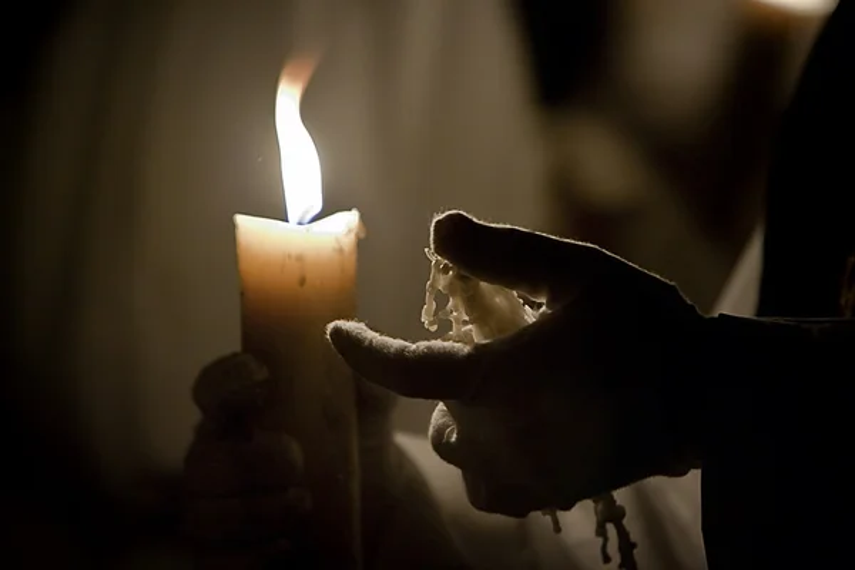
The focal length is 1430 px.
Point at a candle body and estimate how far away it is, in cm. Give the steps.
Location: (307, 359)
Opposite edges: (284, 223), (341, 567)
Span in the image = sqrt((341 - 284)^2 + (567 - 223)^2) = 349 px
Physical span ≈ 16.0 cm
Distance from the camera = focal length * physical span / span in the image = 1430 * 16.0 / 349 = 65.6 cm
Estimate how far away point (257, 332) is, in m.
0.655
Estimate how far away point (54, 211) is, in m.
0.860
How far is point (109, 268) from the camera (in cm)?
87.2
